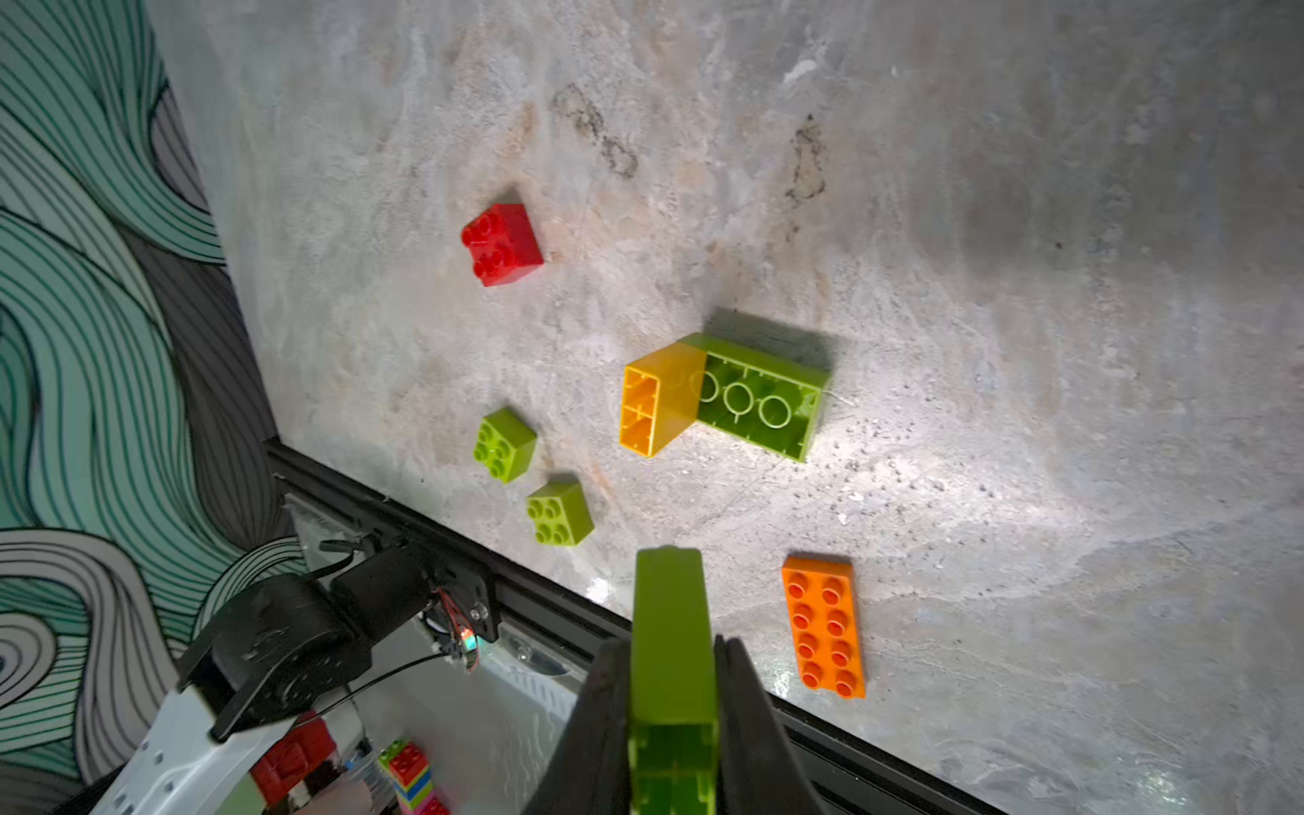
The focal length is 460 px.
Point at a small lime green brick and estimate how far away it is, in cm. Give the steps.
Pixel: (504, 443)
Opposite edges: (481, 424), (527, 468)
Size in the image = √((527 - 481)² + (468 - 424)²) = 64 px
Physical size ≈ 4.0 cm
Depth = focal length × physical size / size in the image = 460 × 4.0 / 64 = 28.8 cm
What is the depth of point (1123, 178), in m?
0.13
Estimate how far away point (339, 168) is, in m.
0.32
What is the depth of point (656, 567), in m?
0.10
